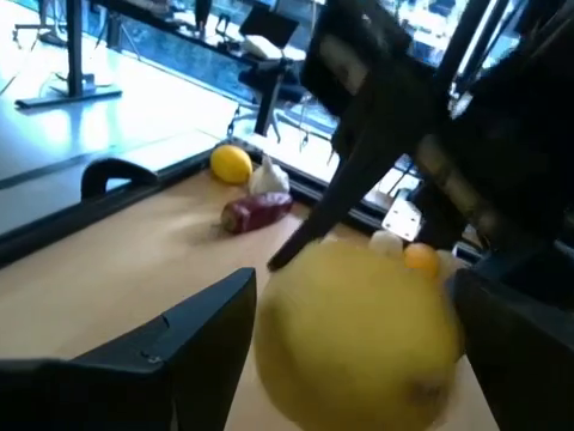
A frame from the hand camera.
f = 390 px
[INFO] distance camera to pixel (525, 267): 12.8 cm
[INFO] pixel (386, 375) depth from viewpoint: 7.9 cm
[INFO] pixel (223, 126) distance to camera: 298.0 cm
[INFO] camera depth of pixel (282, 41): 209.3 cm
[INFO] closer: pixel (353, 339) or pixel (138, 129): pixel (353, 339)
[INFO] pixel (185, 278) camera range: 40.3 cm
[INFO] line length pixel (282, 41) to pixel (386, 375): 223.5 cm
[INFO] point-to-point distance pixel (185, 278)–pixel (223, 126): 270.5 cm
